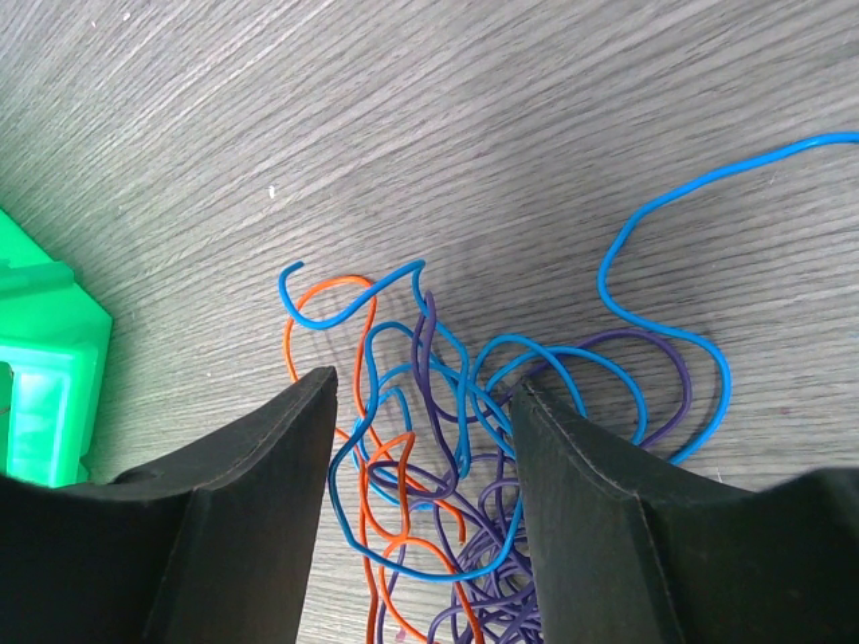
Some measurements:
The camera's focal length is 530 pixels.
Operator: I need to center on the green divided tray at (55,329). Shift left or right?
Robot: Left.
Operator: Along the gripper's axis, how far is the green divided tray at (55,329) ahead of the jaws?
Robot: Around 6.0 cm.
